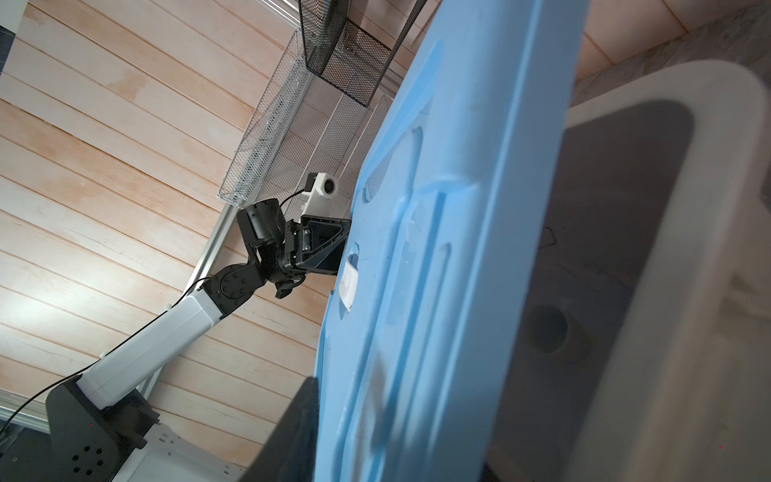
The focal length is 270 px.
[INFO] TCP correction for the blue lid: right by 0.7 in, up by 2.7 in
